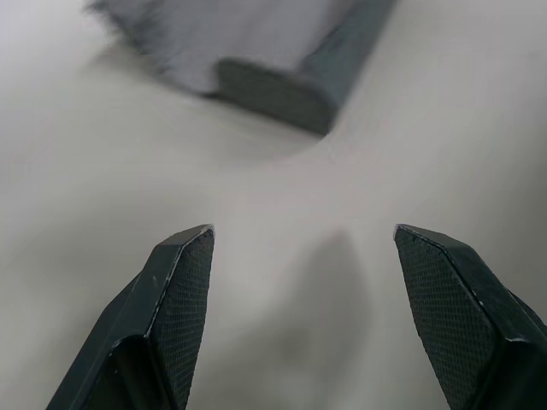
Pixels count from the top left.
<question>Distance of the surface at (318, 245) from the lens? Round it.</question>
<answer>About 13 centimetres.</answer>
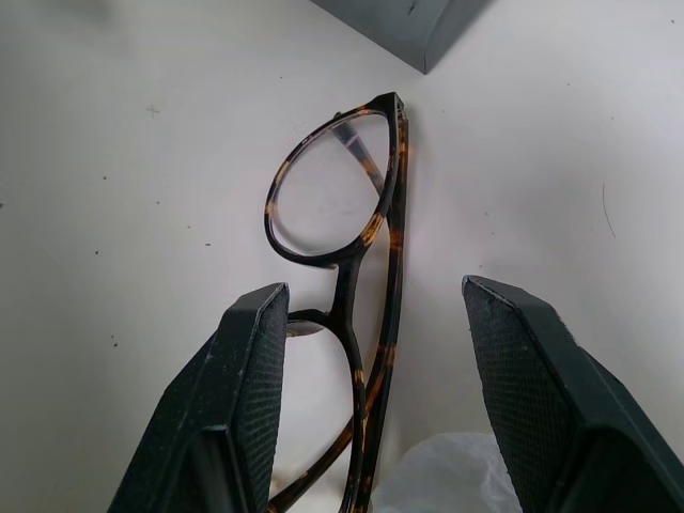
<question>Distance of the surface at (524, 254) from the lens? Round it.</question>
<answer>About 13 centimetres.</answer>
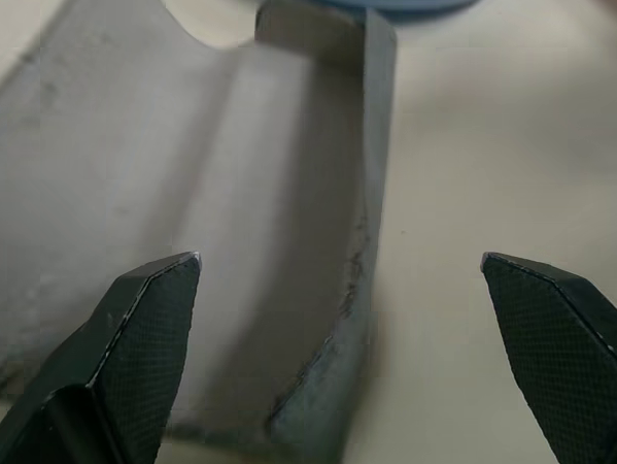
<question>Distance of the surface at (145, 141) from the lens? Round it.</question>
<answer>About 15 centimetres.</answer>
